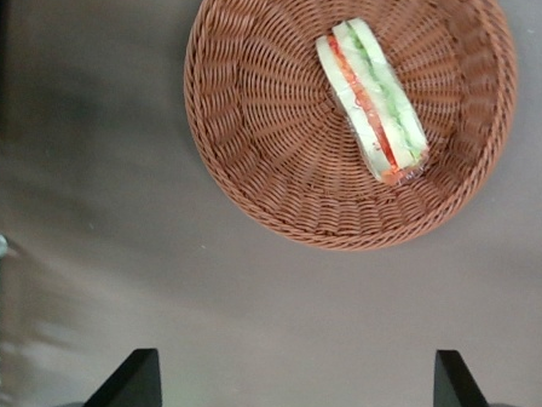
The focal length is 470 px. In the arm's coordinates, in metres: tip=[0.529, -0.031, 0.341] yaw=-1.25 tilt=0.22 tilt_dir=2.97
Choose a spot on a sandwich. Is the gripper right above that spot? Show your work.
Sandwich: at (372, 99)
Going straight down, the gripper lands at: (354, 144)
Gap right in the image ≈ 0.019 m
Gap up in the image ≈ 0.054 m
Image right, in the arm's axes = (cos(yaw), sin(yaw)) = (cos(-1.25), sin(-1.25)) = (0.315, -0.949)
Image up, in the arm's axes = (-sin(yaw), cos(yaw)) = (0.949, 0.315)
Move = gap right × image right + gap up × image up = 0.019 × (0.315, -0.949) + 0.054 × (0.949, 0.315) = (0.057, -0.001) m
New position = tip + move = (0.529, -0.031) + (0.057, -0.001) = (0.586, -0.032) m
Distance to move = √(0.057² + (-0.001)²) = 0.057 m
Lined up (within 0.02 m)? 0.057 ≥ 0.02, so no
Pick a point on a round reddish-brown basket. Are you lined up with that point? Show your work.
Round reddish-brown basket: at (235, 153)
Going straight down, the gripper lands at: (354, 144)
Gap right in the image ≈ -0.118 m
Gap up in the image ≈ -0.007 m
Image right, in the arm's axes = (cos(yaw), sin(yaw)) = (cos(-1.25), sin(-1.25)) = (0.315, -0.949)
Image up, in the arm's axes = (-sin(yaw), cos(yaw)) = (0.949, 0.315)
Move = gap right × image right + gap up × image up = -0.118 × (0.315, -0.949) + (-0.007) × (0.949, 0.315) = (-0.044, 0.110) m
New position = tip + move = (0.529, -0.031) + (-0.044, 0.110) = (0.485, 0.079) m
Distance to move = √((-0.044)² + 0.110²) = 0.118 m
Lined up (within 0.02 m)? 0.118 ≥ 0.02, so no
